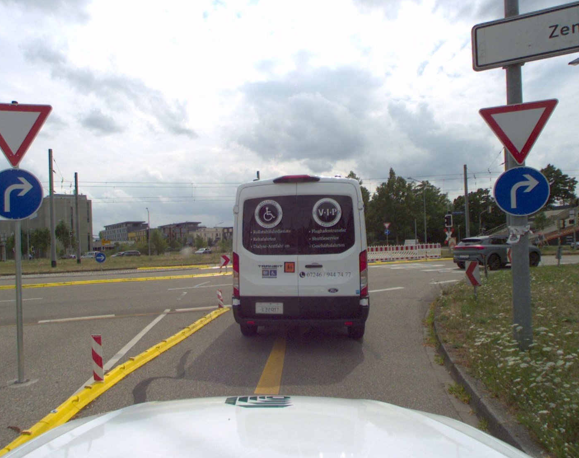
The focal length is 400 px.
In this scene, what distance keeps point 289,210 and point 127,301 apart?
703 centimetres

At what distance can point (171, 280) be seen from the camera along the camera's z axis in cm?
1610

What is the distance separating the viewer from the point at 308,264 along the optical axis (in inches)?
219

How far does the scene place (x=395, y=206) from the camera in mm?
58997

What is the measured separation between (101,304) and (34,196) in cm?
640

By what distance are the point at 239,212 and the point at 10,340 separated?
179 inches

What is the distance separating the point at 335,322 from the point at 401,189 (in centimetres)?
5675

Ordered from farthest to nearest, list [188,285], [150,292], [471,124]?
[188,285] → [150,292] → [471,124]

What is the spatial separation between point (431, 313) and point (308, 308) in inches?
141

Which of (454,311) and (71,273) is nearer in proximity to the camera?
(454,311)

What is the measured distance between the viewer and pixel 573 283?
38.8 feet

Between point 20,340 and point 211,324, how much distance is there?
3.32 m

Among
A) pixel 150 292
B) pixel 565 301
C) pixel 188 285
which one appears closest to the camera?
pixel 565 301

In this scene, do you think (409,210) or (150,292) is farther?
(409,210)

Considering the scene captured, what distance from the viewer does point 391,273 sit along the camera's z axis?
58.2 feet

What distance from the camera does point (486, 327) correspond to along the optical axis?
6.19 meters

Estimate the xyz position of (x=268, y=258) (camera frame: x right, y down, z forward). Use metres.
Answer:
(-0.32, 0.42, 5.57)

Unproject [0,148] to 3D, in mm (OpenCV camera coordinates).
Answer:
(-3582, -975, 4647)

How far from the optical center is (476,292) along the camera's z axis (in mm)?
8645

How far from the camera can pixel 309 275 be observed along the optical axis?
5.55 m

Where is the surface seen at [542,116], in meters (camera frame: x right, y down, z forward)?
(2.99, -1.32, 5.16)

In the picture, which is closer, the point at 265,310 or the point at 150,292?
the point at 265,310

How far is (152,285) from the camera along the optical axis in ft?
46.8
